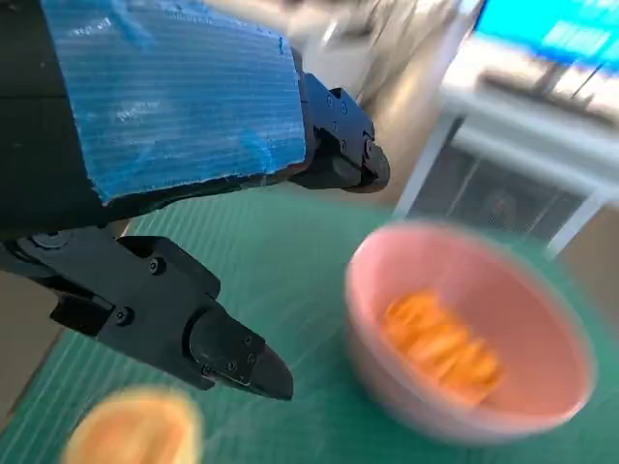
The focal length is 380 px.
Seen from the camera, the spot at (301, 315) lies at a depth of 36.8 centimetres.
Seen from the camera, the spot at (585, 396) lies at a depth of 26.2 centimetres.
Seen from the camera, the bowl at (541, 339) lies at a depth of 32.8 centimetres.
